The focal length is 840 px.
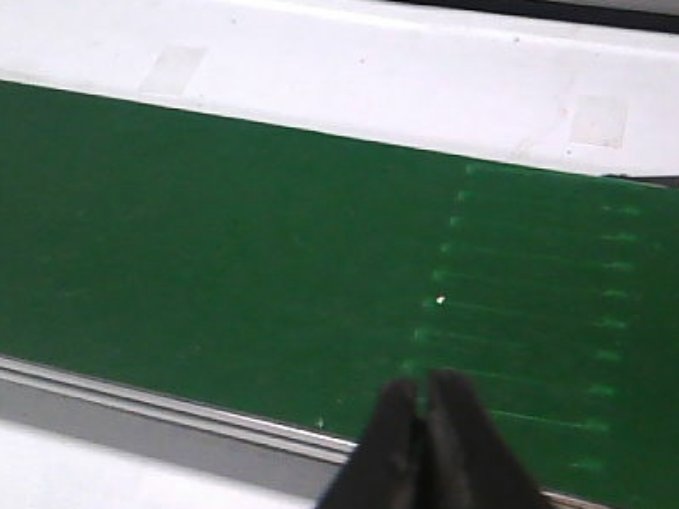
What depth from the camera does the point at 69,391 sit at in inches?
13.97

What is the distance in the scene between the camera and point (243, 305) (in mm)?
356

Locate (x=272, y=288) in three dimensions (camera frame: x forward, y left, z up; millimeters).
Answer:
(359, 28, -14)

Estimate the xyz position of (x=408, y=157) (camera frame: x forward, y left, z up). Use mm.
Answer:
(390, -32, 45)

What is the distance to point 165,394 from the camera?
0.337 m

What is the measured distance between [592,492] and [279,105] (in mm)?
321

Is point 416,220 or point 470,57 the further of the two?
point 470,57

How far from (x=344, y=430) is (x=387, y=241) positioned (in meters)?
0.087

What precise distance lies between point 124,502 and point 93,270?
0.336 feet

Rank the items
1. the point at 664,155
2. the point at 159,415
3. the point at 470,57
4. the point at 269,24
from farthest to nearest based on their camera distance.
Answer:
the point at 269,24 → the point at 470,57 → the point at 664,155 → the point at 159,415

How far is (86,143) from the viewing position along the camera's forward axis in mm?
428

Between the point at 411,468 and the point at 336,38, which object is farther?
the point at 336,38

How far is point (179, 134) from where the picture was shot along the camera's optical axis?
1.382 feet

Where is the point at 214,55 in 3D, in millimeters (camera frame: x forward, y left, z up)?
(565, 83, 131)

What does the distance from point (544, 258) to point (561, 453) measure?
84 mm

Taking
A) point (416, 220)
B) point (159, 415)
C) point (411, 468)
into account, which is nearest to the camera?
point (411, 468)

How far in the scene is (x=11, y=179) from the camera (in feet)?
1.383

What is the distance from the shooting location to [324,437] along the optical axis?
317 millimetres

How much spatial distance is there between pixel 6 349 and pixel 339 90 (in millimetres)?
257

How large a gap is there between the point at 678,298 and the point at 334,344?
0.451ft

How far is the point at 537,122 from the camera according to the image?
1.604 ft

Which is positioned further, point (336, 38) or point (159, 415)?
point (336, 38)

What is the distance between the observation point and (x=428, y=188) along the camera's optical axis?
0.378m
